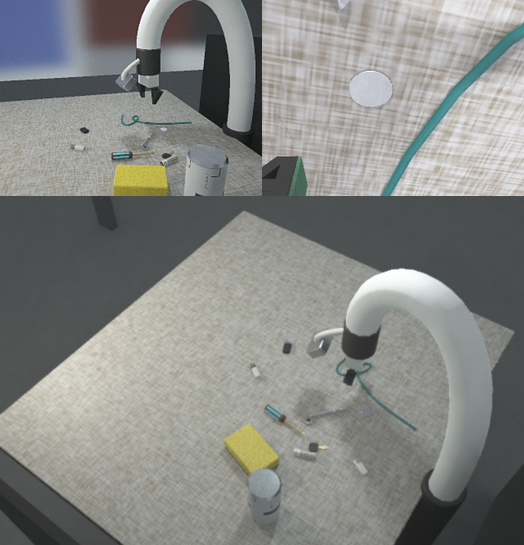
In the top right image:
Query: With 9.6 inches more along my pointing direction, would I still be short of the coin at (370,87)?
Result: No.
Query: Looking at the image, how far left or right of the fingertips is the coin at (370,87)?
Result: Left by 21 millimeters.
